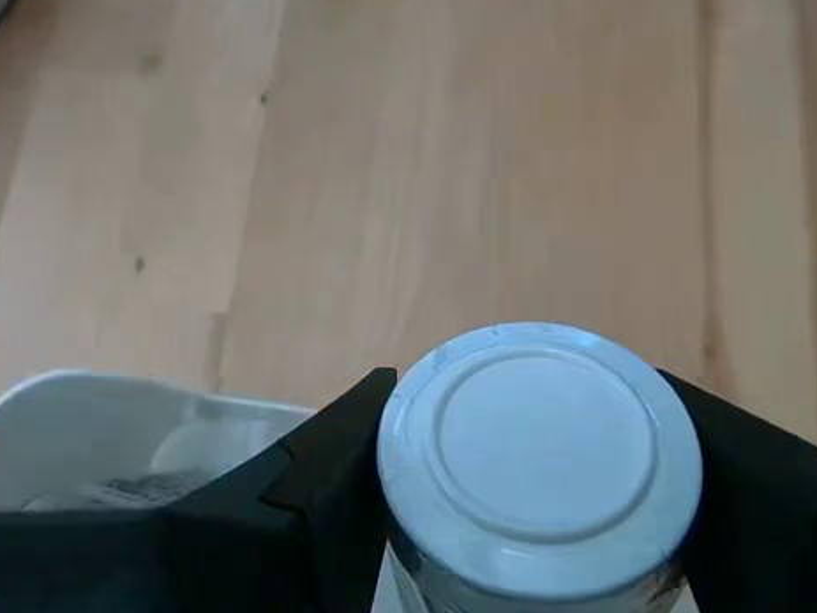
The separation between the fingertips and the white cap at pixel x=539, y=458 measures 3.6 centimeters.
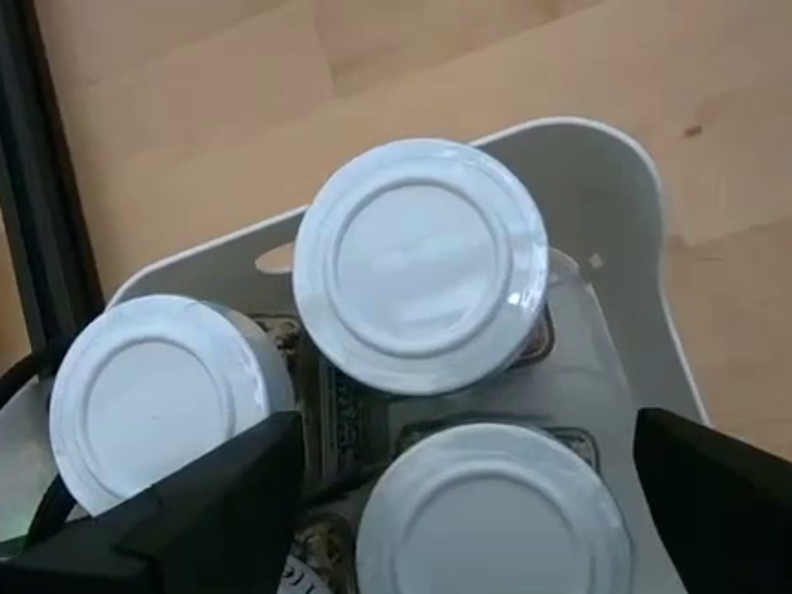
The separation between the fingertips and the white cap at pixel x=420, y=266 measures 3.3 centimeters.
